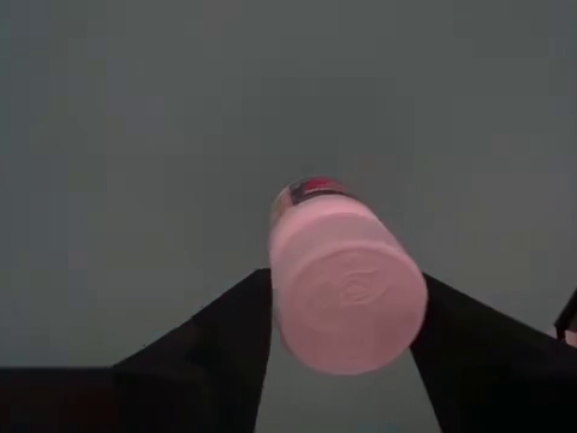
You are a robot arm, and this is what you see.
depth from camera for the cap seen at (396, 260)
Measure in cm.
8.2 cm
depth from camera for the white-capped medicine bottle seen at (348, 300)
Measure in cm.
8.5 cm
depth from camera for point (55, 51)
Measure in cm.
12.0 cm
